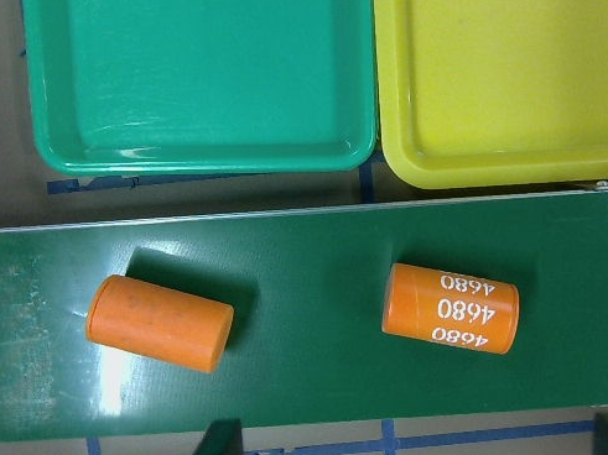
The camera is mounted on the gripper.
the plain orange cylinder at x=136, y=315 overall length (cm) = 8.9
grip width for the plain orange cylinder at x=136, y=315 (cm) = 4.6
